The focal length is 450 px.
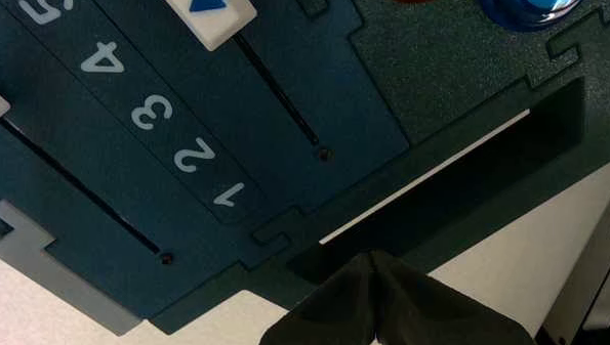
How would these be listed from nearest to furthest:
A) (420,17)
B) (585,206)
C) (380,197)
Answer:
(420,17) → (380,197) → (585,206)

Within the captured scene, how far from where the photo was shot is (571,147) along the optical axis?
5.33 inches

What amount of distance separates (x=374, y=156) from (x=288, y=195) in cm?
2.7

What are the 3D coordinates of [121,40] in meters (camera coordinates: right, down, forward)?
(-0.040, -0.029, 0.103)

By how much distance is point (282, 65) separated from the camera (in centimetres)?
11.1

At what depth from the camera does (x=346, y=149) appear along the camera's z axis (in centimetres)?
12.4

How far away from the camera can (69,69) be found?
105 millimetres

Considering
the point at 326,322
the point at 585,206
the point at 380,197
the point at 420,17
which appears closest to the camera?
the point at 326,322

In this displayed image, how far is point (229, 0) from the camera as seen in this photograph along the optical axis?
3.55 inches

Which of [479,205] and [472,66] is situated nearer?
[472,66]

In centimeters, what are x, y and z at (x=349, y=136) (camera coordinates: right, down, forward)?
(1.2, -1.0, 12.2)

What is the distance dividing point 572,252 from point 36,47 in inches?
12.23

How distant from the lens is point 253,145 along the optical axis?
0.392 ft

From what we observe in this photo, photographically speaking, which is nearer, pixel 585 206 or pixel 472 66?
pixel 472 66

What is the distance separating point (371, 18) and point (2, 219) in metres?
0.107

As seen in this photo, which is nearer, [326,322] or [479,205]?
[326,322]

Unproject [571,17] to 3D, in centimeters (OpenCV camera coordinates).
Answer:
(7.2, -4.2, 11.5)

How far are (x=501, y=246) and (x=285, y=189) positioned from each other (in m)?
0.198

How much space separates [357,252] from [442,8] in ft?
0.280

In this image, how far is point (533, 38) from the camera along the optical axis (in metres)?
0.116

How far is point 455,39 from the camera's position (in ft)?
0.373

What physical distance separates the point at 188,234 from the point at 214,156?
26mm

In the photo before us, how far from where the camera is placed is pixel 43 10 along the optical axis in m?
0.099
